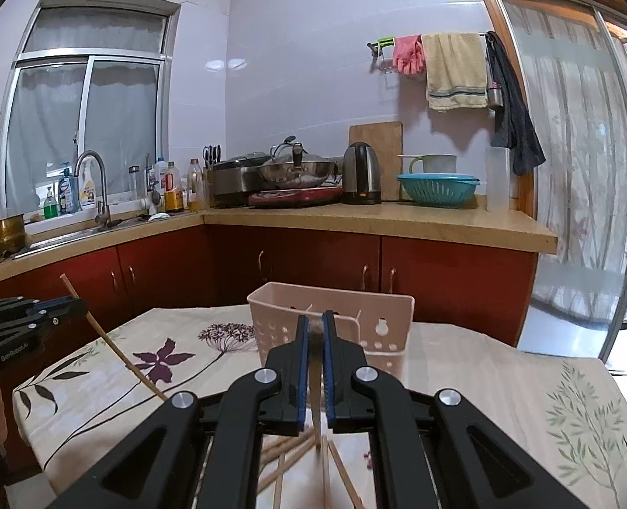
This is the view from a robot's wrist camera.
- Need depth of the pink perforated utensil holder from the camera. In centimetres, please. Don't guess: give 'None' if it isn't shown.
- 29.6 cm
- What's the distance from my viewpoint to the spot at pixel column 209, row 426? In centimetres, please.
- 6.1 cm
